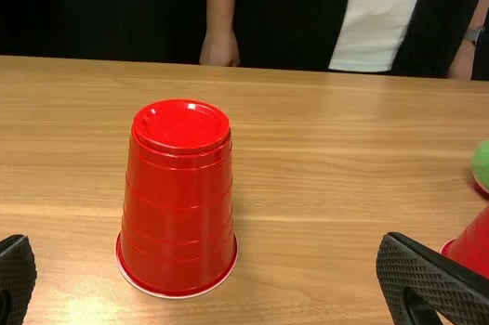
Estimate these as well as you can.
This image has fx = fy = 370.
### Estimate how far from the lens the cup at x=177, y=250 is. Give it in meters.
0.23 m.

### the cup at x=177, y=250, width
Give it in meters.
Roughly 0.07 m.

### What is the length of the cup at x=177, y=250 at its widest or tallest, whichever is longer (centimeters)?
13 cm or so.

